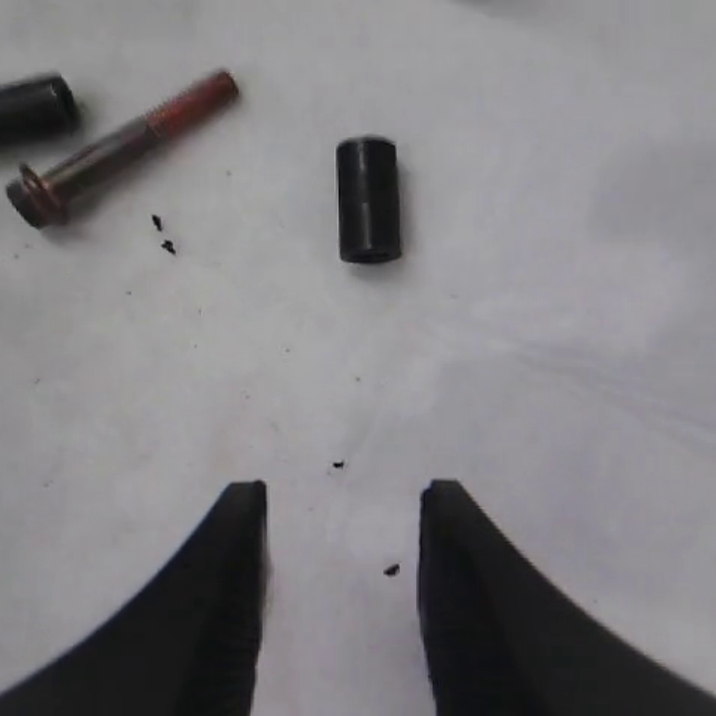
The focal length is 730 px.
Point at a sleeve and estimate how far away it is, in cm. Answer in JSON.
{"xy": [369, 199], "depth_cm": 20.8}
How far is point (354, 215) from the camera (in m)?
0.21
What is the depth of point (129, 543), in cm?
20.9
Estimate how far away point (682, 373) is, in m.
0.21
